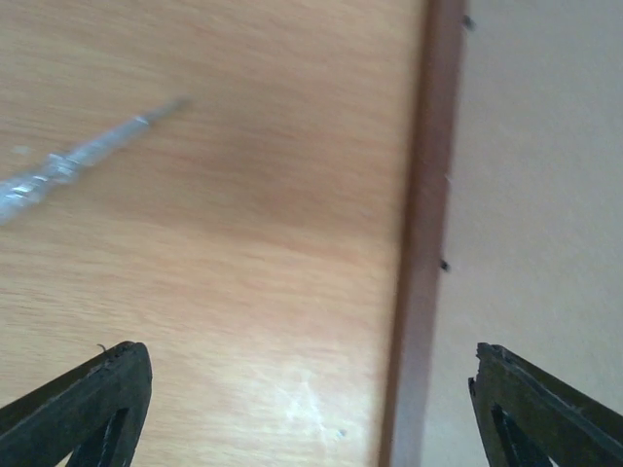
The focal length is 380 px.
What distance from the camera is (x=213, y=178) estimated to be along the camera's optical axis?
17.7 centimetres

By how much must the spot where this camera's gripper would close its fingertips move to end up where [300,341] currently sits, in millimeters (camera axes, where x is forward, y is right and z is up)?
(89, -5, -20)

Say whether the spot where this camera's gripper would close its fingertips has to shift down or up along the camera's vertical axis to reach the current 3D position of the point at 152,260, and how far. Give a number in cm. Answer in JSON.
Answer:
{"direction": "up", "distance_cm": 2.0}

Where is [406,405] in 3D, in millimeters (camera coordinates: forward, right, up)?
(192, 50, -89)

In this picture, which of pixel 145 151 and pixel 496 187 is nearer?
pixel 145 151

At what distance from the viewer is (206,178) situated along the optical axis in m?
0.18

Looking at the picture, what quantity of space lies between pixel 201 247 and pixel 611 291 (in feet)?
0.72

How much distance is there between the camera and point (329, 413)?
0.613 feet

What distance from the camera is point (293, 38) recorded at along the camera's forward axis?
0.594 ft

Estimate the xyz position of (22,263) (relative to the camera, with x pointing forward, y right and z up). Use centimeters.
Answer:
(16.6, -12.6, -1.4)

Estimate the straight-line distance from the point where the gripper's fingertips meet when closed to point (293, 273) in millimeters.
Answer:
89

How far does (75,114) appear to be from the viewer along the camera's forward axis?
0.17 metres

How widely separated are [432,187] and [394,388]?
0.10 meters

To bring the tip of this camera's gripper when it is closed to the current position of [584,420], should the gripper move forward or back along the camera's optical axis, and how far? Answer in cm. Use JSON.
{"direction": "back", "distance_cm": 3.4}

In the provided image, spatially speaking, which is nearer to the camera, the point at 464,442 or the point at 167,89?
the point at 167,89

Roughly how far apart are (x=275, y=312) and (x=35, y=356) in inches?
4.26

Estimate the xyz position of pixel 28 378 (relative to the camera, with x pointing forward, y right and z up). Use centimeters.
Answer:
(16.8, -12.4, -6.6)

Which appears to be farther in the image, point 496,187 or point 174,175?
point 496,187

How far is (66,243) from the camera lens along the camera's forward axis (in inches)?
6.64

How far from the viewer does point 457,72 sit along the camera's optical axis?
19.3cm

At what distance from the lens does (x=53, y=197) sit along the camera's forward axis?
0.550 feet

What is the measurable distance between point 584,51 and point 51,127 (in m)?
0.27

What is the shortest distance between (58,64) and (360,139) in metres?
0.14

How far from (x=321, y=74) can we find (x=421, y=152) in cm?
6.3

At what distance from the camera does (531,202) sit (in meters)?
0.20
